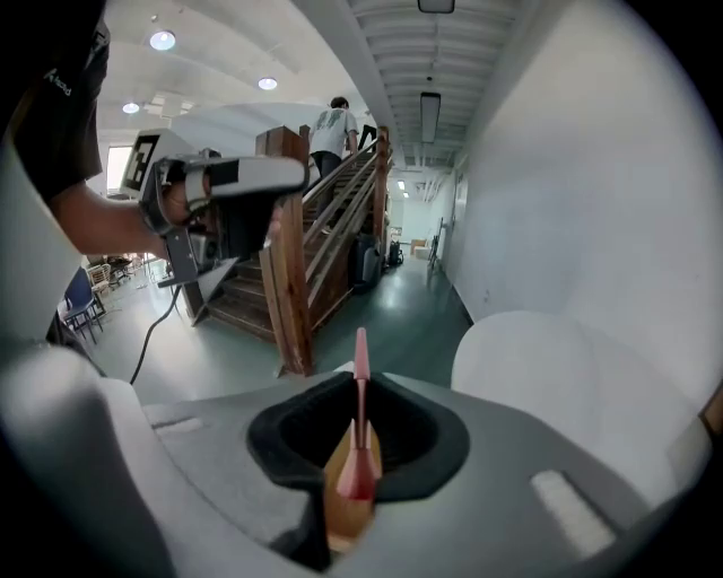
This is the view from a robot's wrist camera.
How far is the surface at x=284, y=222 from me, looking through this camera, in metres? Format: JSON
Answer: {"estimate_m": 0.705}
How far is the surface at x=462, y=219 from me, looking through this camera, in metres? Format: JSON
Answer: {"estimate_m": 2.458}
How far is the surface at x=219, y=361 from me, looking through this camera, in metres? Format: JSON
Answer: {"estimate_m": 1.043}
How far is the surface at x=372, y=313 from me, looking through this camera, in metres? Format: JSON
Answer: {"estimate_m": 1.888}
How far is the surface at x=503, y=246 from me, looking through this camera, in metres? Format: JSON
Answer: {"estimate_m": 1.112}
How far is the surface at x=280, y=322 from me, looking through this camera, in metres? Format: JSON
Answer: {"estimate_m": 0.905}
